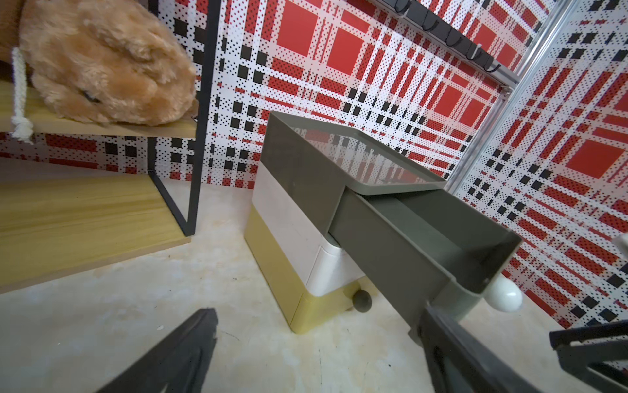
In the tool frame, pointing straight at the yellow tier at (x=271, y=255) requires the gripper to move down.
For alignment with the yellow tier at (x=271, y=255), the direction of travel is left.
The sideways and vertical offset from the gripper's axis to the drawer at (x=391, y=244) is 6.0 centimeters right and 2.8 centimeters down.
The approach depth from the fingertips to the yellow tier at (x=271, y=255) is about 19.0 centimeters.
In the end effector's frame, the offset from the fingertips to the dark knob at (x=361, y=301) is 6.5 centimeters right, 18.6 centimeters down and 15.7 centimeters forward.
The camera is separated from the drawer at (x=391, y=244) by 18.0 centimeters.
